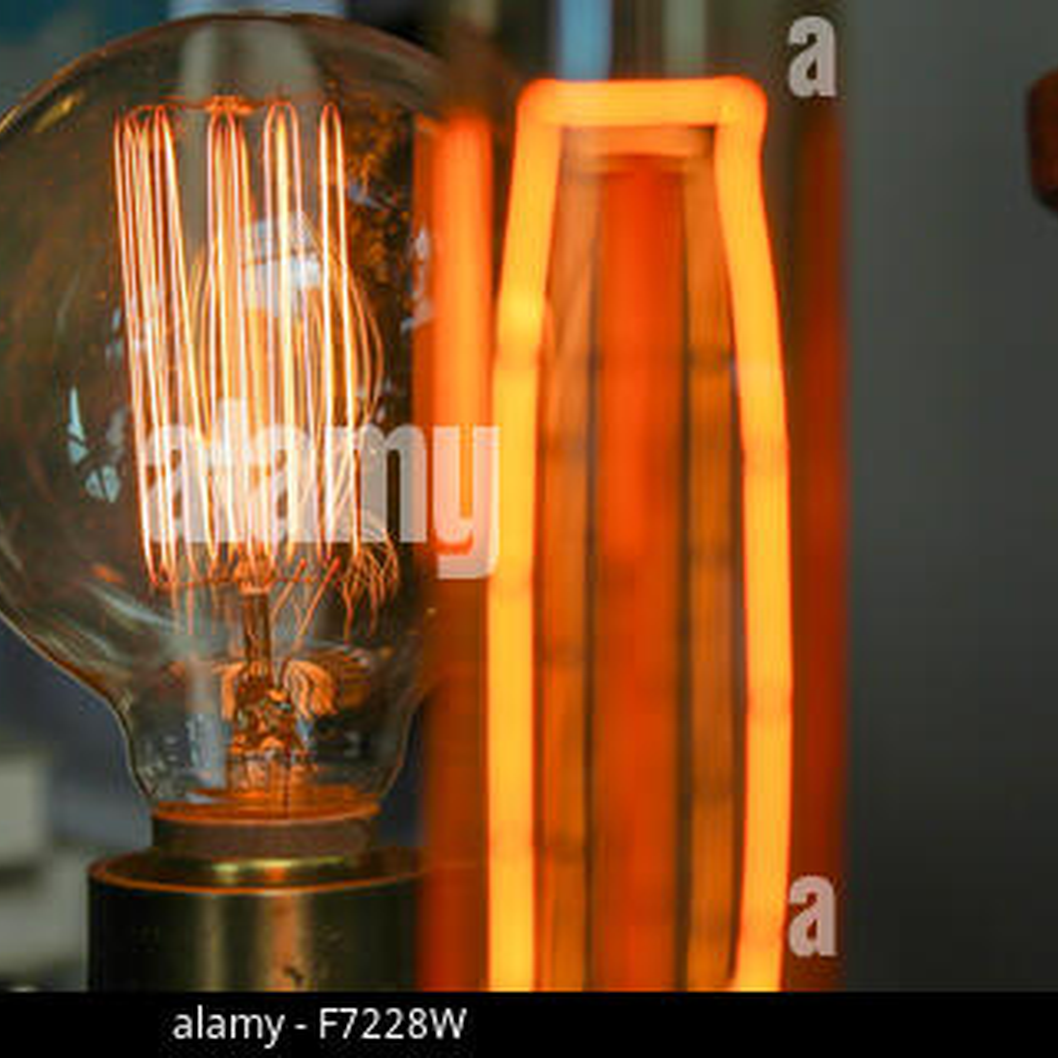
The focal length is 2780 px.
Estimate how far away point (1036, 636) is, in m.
0.50
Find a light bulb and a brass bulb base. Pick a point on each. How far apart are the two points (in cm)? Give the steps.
Light bulb: pixel (193, 401), depth ≈ 36.4 cm
Brass bulb base: pixel (252, 910), depth ≈ 35.3 cm
Offset across the image ≈ 6.6 cm
Depth offset = 36.4 - 35.3 = 1.1 cm
Straight-line distance = √(offset across the image² + depth offset²) = √(6.6² + 1.1²) = 6.7 cm
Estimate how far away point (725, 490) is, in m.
0.44
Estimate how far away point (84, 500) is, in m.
0.37
